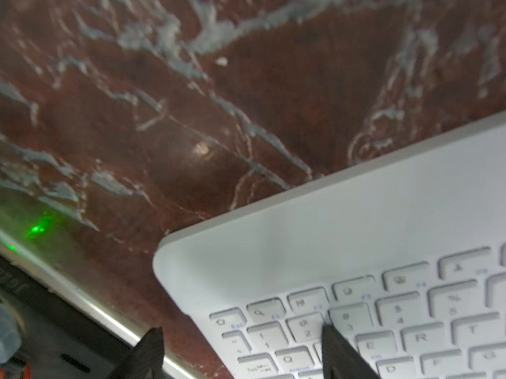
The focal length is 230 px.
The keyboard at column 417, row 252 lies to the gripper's right.
